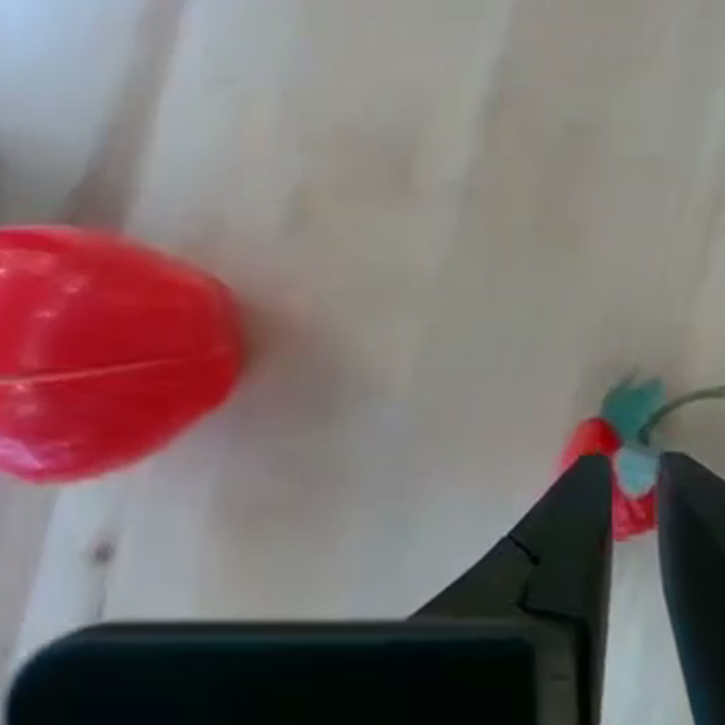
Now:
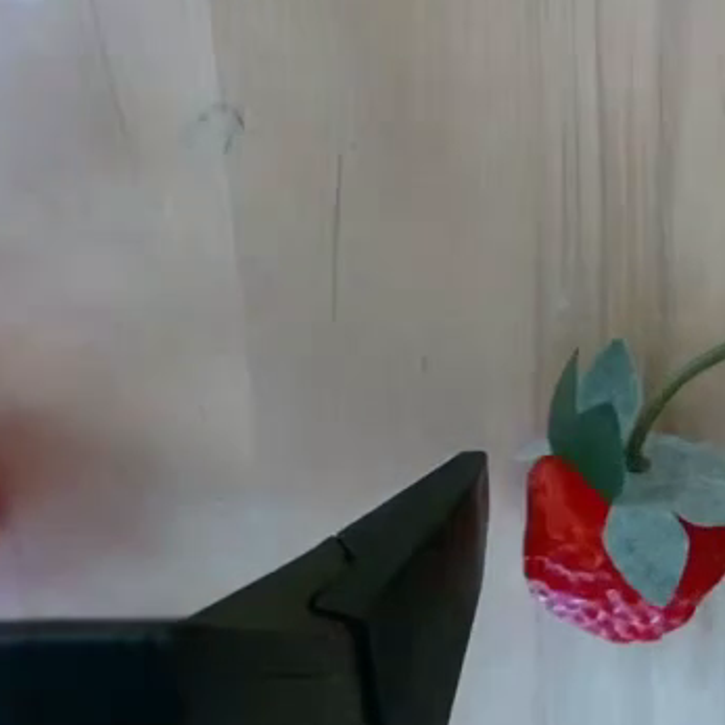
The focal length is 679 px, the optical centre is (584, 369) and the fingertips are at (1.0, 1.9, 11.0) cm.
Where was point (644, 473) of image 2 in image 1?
[645, 444]
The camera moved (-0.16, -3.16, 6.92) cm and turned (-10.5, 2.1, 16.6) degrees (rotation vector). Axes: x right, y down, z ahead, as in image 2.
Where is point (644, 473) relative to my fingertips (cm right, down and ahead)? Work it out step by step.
Same point in image 1: (645, 444)
Lens distortion: small
Without the rotation = (645, 444) rotated by (10.5, -2.1, -16.6) degrees = (621, 304)
Disparity in y = 304 - 473 = -169 px
Pixels from centre = 304 - 369 = -65 px
Depth = (focal length · move down - pixels from centre · move ahead) / disparity = (679 · (-3.16) - (-65) · 6.92) / (-169) = (-2145.64 - (-449.8)) / (-169) = -1695.84 / (-169) = 10.0 cm
Right of the camera = (x - centre x) · depth / focal length = (644 - 584) · 10.0 / 679 = 0.9 cm
Down from the camera = (y - centre y) · depth / focal length = (473 - 369) · 10.0 / 679 = 1.5 cm
Offset = (right, down, depth) - fingertips = (0.9, 1.5, 10.0) - (1.0, 1.9, 11.0) = (-0.1, -0.4, -1.0) cm
Between the fingers? yes
